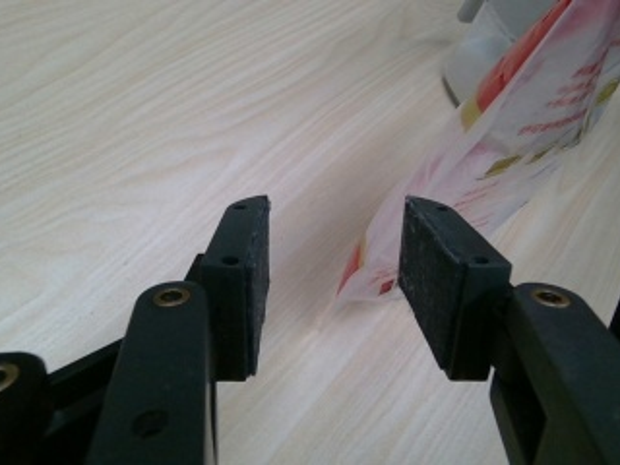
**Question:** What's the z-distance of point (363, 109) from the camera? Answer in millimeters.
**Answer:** It's about 303 millimeters away.

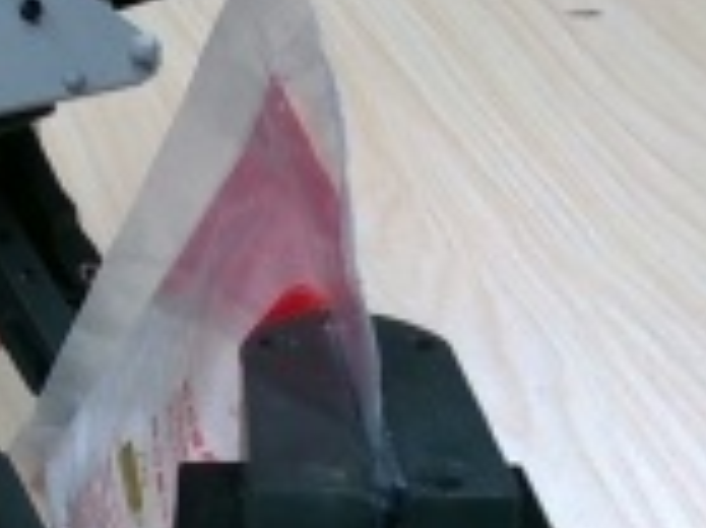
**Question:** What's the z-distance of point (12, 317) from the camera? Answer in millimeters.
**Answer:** It's about 253 millimeters away.

